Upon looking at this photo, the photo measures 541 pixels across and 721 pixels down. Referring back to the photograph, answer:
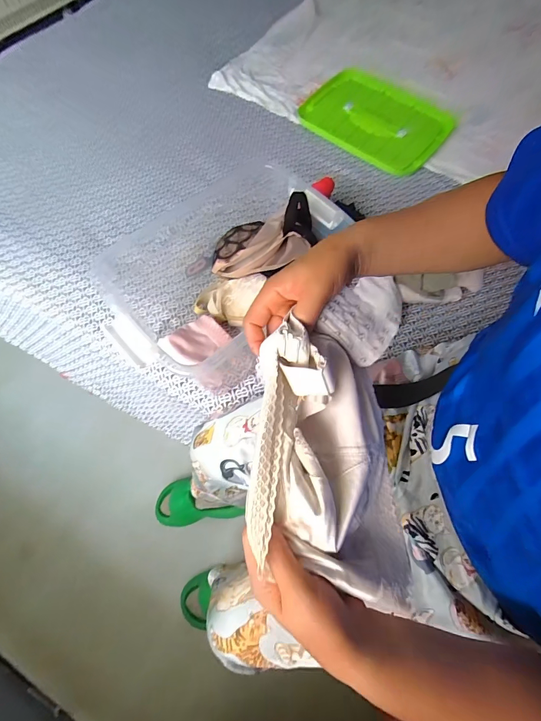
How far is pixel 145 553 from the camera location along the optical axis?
97.1cm

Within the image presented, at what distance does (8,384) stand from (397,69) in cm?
147.7

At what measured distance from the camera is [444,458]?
0.326 m

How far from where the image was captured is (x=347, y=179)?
807 mm

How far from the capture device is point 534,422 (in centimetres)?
22.6

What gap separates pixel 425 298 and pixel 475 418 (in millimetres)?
399

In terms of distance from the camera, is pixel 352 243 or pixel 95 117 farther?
pixel 95 117

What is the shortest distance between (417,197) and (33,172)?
865mm

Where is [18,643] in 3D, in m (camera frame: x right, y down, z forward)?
(-0.579, 0.654, 0.839)

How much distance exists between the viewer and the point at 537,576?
23.8cm

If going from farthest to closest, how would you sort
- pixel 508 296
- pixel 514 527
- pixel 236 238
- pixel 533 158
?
pixel 508 296, pixel 236 238, pixel 533 158, pixel 514 527

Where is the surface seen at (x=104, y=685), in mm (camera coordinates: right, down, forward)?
(-383, 755, 832)

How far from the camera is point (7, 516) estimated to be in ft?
3.152

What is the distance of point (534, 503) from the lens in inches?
8.70

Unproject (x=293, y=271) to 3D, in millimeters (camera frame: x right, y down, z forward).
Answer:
(21, -78, 311)

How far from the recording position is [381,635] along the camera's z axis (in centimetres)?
25.3

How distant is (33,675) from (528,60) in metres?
2.171

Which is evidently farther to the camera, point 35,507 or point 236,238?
point 35,507

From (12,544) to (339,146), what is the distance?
1.289 meters

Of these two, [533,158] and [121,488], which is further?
[121,488]

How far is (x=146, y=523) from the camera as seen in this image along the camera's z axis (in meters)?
0.985

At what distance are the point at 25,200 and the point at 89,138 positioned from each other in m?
0.233

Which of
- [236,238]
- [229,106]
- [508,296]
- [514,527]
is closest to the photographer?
[514,527]
